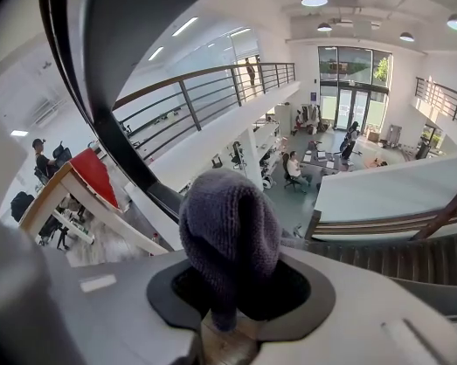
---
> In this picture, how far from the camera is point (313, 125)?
17.7 feet.
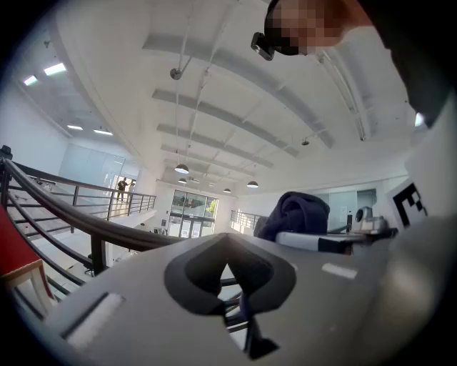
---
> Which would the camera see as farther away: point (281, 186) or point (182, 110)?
Point (281, 186).
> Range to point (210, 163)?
17.1 feet.
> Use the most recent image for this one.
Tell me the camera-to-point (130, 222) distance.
9.1 feet.
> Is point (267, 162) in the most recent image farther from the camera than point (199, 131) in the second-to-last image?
Yes.
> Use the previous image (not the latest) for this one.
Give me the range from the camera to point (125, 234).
1.5 feet.
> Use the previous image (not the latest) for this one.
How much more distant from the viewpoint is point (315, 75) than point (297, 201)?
2.2 feet.
